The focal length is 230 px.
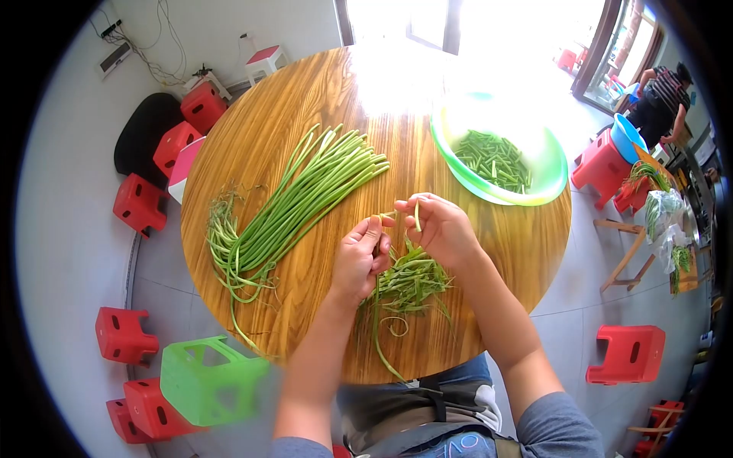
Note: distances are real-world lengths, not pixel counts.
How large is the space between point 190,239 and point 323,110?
47.3cm

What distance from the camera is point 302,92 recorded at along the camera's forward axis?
0.593m

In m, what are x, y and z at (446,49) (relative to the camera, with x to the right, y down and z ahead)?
(0.712, -1.801, 1.640)

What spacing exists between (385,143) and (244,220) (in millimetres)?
347

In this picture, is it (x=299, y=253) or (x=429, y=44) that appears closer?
(x=299, y=253)

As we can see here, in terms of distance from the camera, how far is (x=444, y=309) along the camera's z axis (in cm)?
35.8

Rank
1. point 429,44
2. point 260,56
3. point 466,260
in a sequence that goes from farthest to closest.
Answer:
point 429,44, point 260,56, point 466,260

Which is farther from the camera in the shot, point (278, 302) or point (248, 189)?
point (248, 189)

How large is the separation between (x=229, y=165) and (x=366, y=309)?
0.495m

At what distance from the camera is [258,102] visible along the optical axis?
60.3 cm

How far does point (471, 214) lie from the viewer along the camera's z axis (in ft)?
1.361

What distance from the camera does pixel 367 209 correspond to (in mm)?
431

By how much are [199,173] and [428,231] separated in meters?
0.619

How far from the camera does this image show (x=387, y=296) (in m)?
0.370

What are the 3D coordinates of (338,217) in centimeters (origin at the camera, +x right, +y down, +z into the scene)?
(-6.4, -3.4, 42.9)

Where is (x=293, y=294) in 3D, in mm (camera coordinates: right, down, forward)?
(-139, 103, 386)

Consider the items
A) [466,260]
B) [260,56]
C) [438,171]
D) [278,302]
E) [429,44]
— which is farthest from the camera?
[429,44]

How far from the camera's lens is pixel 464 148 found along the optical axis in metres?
0.468

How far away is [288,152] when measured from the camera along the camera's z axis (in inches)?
19.80

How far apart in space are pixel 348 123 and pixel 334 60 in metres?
0.400

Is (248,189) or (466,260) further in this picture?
(248,189)

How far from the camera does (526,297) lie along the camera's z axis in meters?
0.349

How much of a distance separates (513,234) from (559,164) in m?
0.187
